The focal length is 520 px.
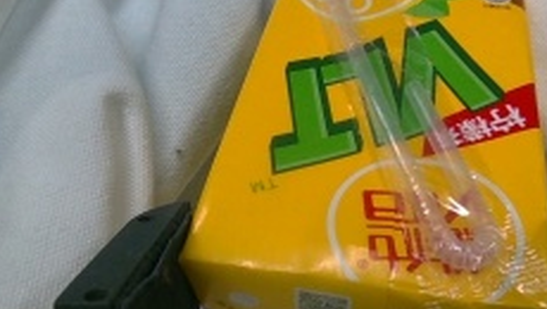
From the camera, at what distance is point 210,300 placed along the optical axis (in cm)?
8.5

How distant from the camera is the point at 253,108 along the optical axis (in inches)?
3.74

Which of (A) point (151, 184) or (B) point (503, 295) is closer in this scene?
(B) point (503, 295)

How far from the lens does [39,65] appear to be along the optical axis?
0.123m

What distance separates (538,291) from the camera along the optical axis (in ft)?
0.227

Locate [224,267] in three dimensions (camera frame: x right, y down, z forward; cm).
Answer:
(-0.7, 1.7, 7.6)

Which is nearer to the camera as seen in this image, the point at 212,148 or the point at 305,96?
the point at 305,96

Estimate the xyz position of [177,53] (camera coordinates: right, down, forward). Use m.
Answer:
(-0.025, -0.026, 0.139)

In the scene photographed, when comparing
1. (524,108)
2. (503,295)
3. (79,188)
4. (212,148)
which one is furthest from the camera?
(212,148)

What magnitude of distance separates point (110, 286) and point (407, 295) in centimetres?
4.0

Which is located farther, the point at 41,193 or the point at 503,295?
the point at 41,193

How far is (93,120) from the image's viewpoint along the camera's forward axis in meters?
0.117

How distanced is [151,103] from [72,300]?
7.4 centimetres

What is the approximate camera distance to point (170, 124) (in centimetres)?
13.2

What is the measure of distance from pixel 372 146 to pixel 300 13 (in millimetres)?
41

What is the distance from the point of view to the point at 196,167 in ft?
0.454

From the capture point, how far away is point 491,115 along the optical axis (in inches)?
3.53

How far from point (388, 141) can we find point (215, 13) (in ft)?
0.251

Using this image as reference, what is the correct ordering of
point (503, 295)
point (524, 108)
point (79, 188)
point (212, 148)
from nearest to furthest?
point (503, 295)
point (524, 108)
point (79, 188)
point (212, 148)

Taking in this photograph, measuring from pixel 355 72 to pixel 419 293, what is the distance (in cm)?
4.5

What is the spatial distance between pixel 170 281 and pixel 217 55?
0.262 ft

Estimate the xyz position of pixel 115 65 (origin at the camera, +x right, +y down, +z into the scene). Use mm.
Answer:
(-37, -21, 127)

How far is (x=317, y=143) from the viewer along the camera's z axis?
8.8cm
